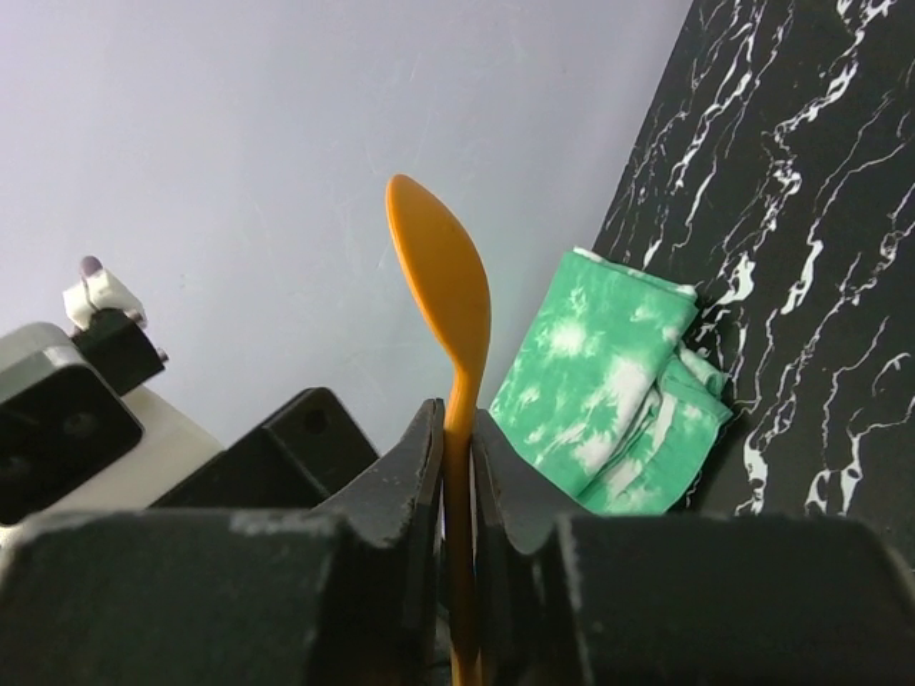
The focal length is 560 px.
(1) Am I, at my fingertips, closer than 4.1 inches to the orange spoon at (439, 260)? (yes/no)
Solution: Yes
